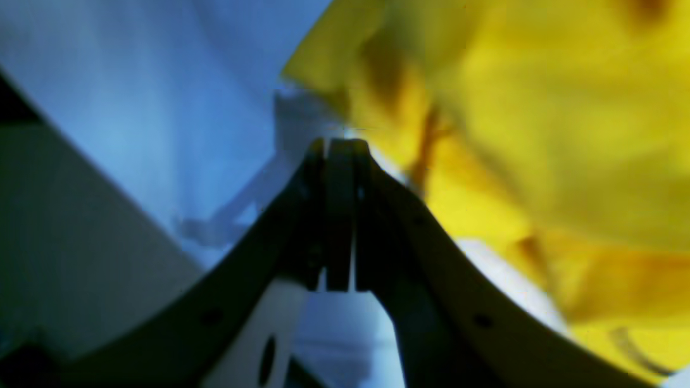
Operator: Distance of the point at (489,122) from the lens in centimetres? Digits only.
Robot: 15.2
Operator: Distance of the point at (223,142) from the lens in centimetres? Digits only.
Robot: 19.1
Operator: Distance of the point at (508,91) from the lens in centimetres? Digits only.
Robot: 14.8
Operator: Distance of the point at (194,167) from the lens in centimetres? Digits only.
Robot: 19.9
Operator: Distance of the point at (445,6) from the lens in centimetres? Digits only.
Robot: 13.8
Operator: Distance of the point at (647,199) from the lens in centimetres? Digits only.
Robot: 14.6
